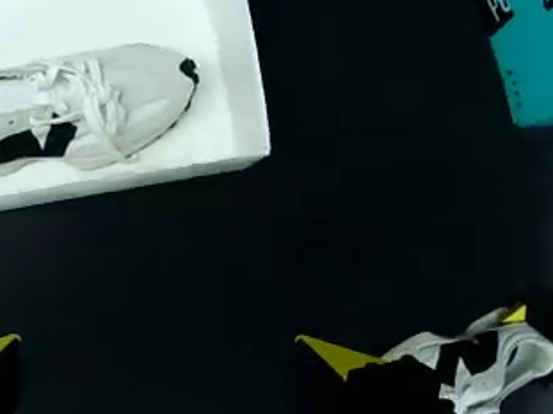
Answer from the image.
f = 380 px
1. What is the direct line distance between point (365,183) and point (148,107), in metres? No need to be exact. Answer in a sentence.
Taking depth into account, point (365,183) and point (148,107) are 0.24 meters apart.
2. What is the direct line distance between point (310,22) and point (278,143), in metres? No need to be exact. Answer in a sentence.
Taking depth into account, point (310,22) and point (278,143) are 0.15 meters apart.
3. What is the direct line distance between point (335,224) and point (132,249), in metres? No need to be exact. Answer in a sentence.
Taking depth into account, point (335,224) and point (132,249) are 0.21 meters apart.
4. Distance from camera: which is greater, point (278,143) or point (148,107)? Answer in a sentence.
Checking point (278,143) against point (148,107), the farther from the camera turns out to be point (278,143).
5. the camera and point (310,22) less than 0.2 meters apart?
nope
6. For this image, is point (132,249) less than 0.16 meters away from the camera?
nope
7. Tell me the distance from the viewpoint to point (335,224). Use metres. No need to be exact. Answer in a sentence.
Point (335,224) has a depth from the camera of 0.40 meters.
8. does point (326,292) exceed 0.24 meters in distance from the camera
yep
